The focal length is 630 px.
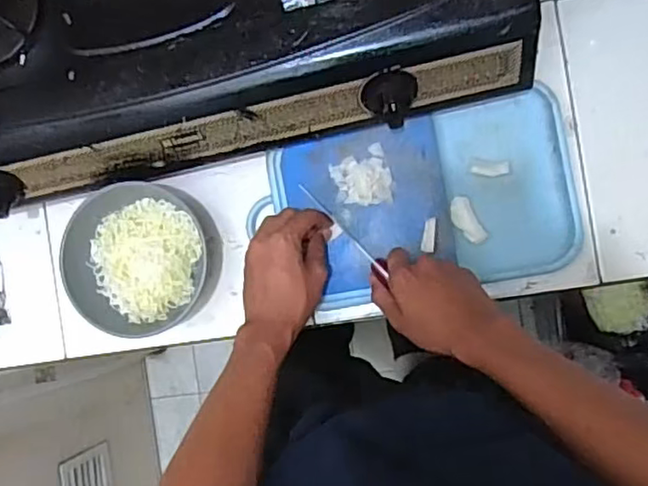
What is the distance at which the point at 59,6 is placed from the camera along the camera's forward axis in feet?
1.99

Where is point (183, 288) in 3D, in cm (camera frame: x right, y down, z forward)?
(-15.3, 4.9, 67.3)

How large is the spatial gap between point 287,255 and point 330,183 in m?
0.13

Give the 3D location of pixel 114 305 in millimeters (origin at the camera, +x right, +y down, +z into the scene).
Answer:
(-231, 69, 679)

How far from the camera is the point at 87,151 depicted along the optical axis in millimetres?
634

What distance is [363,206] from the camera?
661 mm

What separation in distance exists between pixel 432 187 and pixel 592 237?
0.568 ft

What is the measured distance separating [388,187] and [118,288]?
310 millimetres

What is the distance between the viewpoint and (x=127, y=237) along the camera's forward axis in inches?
26.46

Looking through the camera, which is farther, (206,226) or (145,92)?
(206,226)

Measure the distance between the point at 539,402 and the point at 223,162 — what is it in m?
0.41

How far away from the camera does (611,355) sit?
3.330ft

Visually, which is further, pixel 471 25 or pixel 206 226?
pixel 206 226

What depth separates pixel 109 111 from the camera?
605mm

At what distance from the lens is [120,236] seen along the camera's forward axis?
673 mm

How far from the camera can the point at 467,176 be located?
0.67m

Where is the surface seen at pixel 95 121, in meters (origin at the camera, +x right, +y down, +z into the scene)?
(-0.222, -0.118, 0.608)

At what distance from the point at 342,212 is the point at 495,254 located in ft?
0.54

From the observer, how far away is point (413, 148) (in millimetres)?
657

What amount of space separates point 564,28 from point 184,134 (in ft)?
1.31
